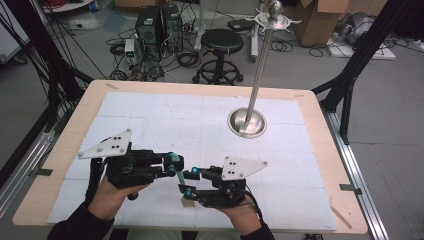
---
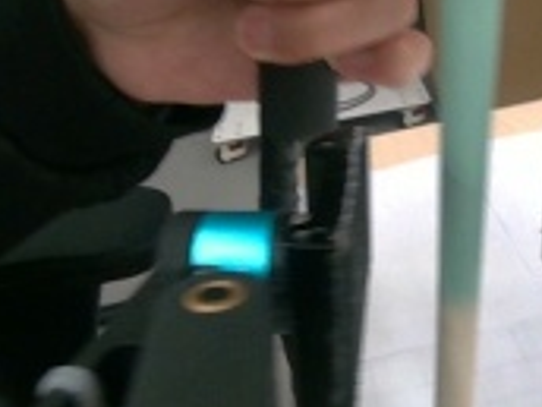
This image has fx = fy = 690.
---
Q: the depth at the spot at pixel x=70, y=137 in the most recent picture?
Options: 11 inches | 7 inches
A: 11 inches
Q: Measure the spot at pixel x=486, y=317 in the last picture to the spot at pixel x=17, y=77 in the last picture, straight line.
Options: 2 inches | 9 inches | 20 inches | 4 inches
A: 9 inches
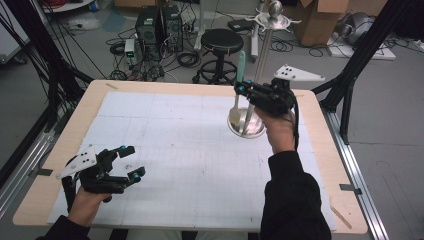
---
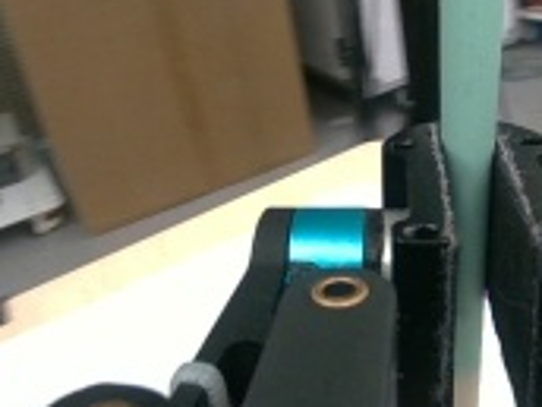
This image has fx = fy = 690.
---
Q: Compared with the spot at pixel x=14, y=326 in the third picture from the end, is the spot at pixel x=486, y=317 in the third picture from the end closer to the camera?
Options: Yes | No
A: Yes
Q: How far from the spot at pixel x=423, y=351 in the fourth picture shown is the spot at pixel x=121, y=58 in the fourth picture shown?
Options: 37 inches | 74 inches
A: 74 inches
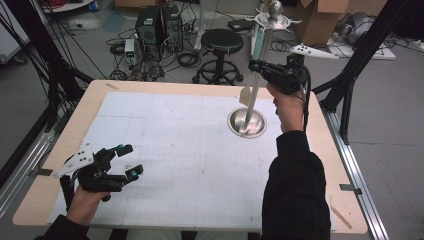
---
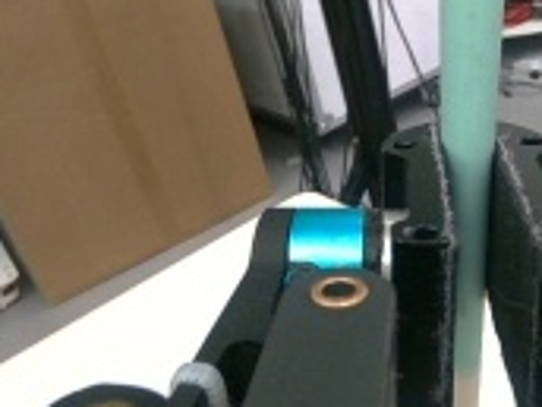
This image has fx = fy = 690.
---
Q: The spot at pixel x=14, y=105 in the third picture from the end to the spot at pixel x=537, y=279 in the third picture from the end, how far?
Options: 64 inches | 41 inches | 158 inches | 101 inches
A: 101 inches
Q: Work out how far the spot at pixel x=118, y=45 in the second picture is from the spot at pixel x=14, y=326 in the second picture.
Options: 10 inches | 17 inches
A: 10 inches
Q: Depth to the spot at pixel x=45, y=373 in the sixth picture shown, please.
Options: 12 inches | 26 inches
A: 26 inches
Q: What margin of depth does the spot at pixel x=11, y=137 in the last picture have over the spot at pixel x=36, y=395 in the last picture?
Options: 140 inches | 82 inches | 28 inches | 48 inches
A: 48 inches
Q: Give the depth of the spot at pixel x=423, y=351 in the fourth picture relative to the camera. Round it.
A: 3 inches
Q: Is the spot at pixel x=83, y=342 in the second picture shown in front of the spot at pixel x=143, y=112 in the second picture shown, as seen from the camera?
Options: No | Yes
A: No
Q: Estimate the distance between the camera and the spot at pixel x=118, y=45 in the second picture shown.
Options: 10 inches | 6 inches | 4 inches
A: 10 inches
